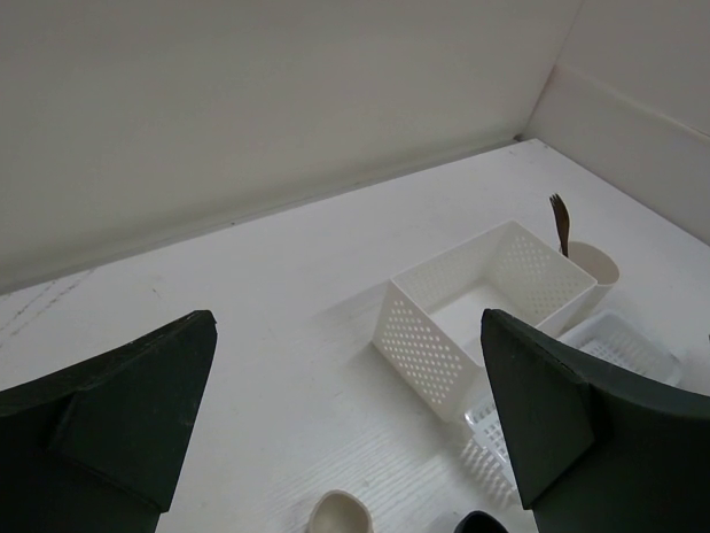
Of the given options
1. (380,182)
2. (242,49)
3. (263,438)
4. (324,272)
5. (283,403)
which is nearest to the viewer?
(263,438)

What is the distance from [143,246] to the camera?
55.6 centimetres

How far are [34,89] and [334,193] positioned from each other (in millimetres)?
393

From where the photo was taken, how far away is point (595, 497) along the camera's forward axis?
7.7cm

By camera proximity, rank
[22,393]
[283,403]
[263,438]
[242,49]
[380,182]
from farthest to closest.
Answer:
[380,182] > [242,49] > [283,403] > [263,438] > [22,393]

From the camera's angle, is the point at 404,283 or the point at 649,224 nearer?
the point at 404,283

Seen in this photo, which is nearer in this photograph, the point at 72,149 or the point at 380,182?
the point at 72,149

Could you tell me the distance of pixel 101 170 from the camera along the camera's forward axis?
47.3 cm

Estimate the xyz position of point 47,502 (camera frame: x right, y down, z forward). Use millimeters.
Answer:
(-50, 39, 73)

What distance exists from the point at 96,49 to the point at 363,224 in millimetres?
363

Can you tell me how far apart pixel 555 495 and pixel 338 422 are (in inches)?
13.60

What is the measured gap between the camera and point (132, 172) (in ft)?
1.624

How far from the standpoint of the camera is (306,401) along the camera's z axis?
1.410 feet

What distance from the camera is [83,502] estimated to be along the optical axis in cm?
8.2

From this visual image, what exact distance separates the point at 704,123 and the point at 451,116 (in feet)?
1.312

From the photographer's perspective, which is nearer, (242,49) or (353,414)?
(353,414)

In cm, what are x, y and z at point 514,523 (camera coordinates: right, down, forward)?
(13.7, 22.0, 37.7)

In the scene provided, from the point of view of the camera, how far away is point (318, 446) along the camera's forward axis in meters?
0.400

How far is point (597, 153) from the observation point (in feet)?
2.791

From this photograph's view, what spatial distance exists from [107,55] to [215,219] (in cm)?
24.4

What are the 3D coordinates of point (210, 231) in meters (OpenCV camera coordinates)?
(-0.187, -0.045, 0.582)

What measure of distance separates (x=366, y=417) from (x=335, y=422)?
0.100ft

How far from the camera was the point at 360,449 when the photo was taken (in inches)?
15.87
